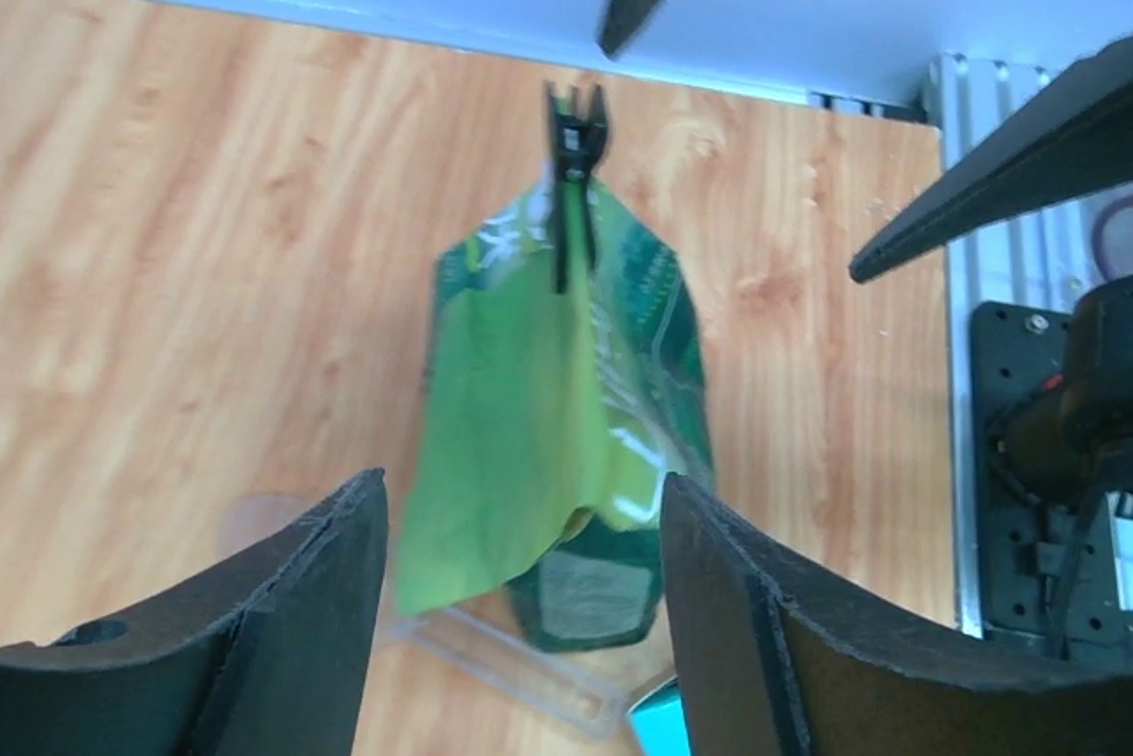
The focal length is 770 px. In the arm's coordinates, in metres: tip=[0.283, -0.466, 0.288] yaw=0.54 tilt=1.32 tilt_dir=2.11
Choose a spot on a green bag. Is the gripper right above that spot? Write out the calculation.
Green bag: pixel (563, 373)
Spot straight below the gripper: (531, 651)
Gap right in the image ≈ 0.012 m
Gap up in the image ≈ 0.064 m
Image right, in the arm's axes = (cos(yaw), sin(yaw)) = (cos(0.54), sin(0.54)) = (0.858, 0.514)
Image up, in the arm's axes = (-sin(yaw), cos(yaw)) = (-0.514, 0.858)
Move = gap right × image right + gap up × image up = 0.012 × (0.858, 0.514) + 0.064 × (-0.514, 0.858) = (-0.023, 0.061) m
Goal = tip + move = (0.283, -0.466) + (-0.023, 0.061) = (0.260, -0.405) m
Distance to move = √((-0.023)² + 0.061²) = 0.065 m
Lined up (within 0.02 m)? 0.065 ≥ 0.02, so no
